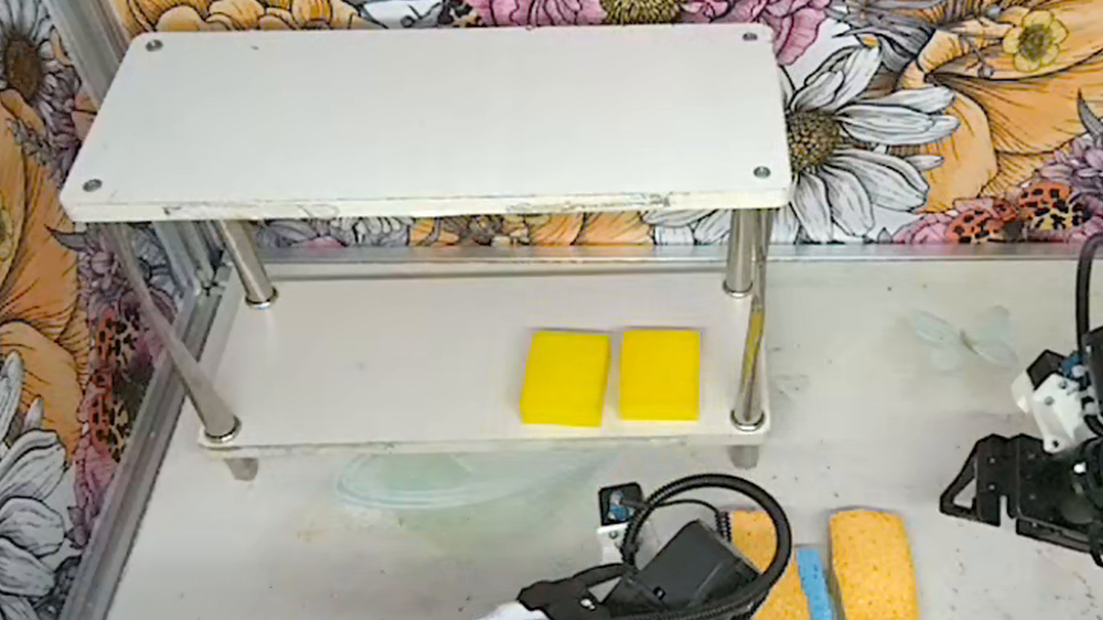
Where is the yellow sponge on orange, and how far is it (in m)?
(564, 370), 1.042 m
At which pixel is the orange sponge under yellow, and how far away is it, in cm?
(872, 550), 97.7 cm
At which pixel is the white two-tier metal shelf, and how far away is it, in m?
(322, 235), 1.281 m
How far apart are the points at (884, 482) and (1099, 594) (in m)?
0.21
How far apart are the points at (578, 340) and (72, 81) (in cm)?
51.4
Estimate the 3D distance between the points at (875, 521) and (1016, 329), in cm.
31.3
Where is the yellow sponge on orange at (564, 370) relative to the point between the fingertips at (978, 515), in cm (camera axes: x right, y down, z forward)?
-35.3, -11.9, 8.6
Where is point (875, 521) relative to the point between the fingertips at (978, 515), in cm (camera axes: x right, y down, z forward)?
-8.0, 1.1, 4.1
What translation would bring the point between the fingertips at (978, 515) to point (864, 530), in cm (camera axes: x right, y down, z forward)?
-9.0, 1.8, 3.5
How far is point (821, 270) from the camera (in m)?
1.26
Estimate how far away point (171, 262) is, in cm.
124.3
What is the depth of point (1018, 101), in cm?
114.3
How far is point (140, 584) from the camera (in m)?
1.00
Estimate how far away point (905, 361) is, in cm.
116.3
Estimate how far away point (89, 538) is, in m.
1.07
